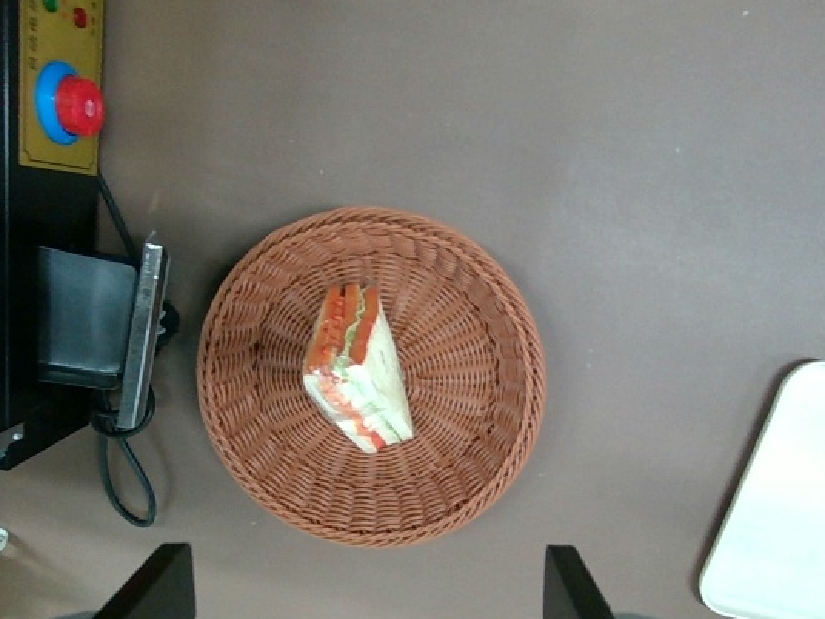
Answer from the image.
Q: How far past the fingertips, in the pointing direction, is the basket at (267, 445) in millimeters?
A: 378 millimeters.
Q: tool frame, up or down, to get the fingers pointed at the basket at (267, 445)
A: Down.
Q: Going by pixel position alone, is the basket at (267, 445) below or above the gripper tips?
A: Above.
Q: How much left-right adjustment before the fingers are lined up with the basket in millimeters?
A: 125 millimeters to the left.
